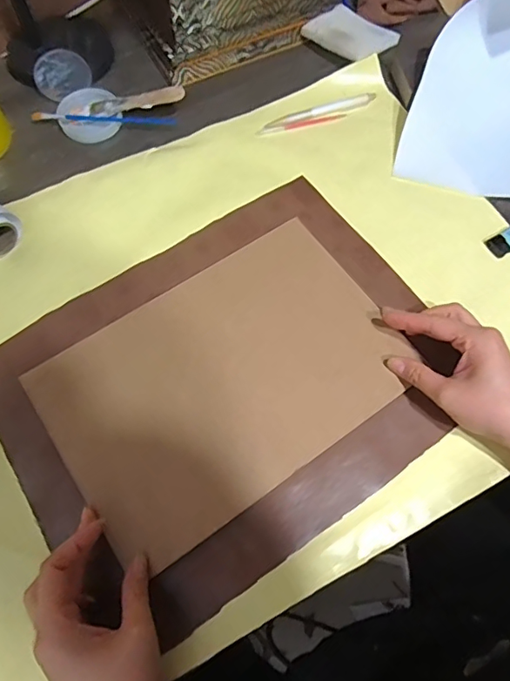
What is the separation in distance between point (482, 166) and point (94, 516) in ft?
1.738

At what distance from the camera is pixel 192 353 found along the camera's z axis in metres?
0.447

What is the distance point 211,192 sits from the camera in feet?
1.746

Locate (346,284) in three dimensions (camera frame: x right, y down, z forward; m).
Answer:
(0.091, -0.056, 0.487)

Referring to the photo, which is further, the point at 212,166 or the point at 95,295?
the point at 212,166

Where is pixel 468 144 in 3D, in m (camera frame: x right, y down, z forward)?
(0.239, -0.220, 0.550)

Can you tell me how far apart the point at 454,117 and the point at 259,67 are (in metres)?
0.245

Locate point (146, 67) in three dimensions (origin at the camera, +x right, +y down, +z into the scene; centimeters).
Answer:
(-13.6, -34.3, 61.7)

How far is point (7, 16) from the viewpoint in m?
0.588

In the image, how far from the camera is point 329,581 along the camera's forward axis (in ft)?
1.263

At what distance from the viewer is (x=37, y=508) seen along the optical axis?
0.401m

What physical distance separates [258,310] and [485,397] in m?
0.212

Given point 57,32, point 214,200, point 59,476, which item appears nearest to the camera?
point 59,476

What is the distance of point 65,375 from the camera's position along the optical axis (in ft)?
1.412

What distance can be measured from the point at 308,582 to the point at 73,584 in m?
0.174

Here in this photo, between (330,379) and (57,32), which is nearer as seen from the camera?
(330,379)

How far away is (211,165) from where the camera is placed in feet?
1.789

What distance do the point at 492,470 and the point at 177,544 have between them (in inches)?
10.68

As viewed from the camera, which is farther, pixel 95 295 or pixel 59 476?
pixel 95 295

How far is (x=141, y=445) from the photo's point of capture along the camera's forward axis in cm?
40.9

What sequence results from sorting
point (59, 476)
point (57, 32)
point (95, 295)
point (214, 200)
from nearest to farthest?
point (59, 476) → point (95, 295) → point (214, 200) → point (57, 32)

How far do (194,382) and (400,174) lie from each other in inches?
12.84

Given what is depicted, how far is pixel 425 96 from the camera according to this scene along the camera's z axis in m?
0.544
